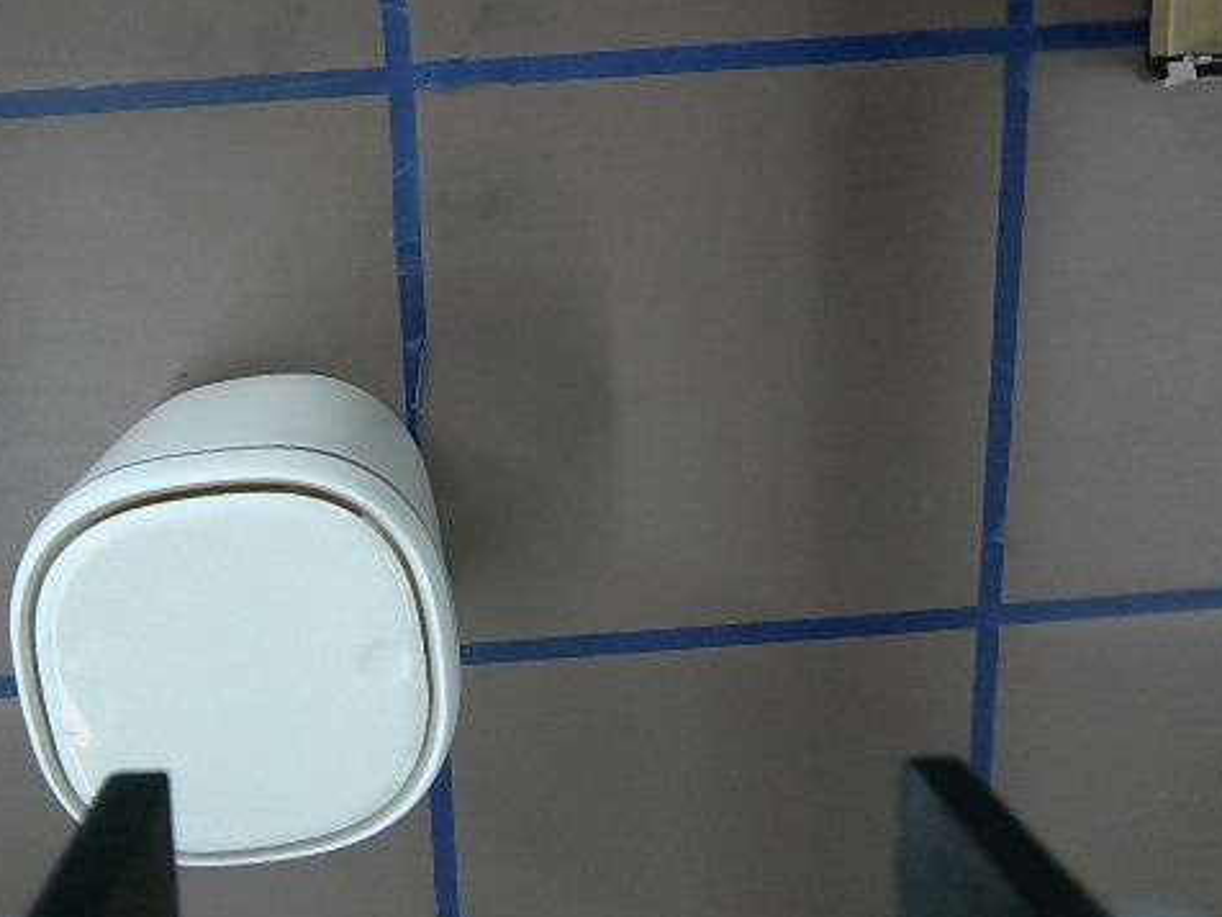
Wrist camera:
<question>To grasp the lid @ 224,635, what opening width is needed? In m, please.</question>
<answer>0.113</answer>
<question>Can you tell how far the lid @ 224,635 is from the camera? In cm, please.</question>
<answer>34.1</answer>
